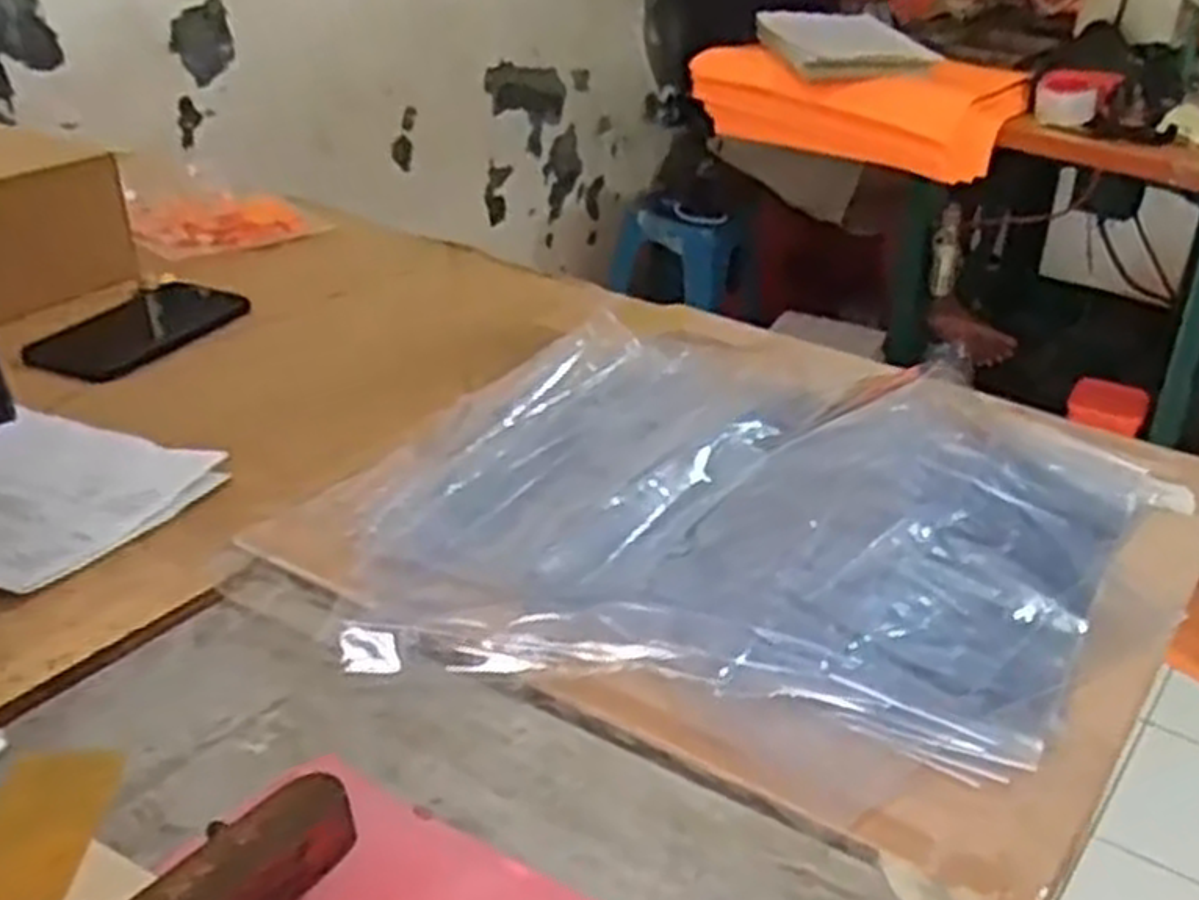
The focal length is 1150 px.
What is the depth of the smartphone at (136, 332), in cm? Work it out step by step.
Edges: (21, 359), (250, 303)
Actual size across the view ≈ 17.6 cm
Size in pixels = sqrt((250 - 21)^2 + (359 - 303)^2) = 236 px
Depth = focal length * actual size / size in pixels = 1150 * 17.6 / 236 = 85.8 cm
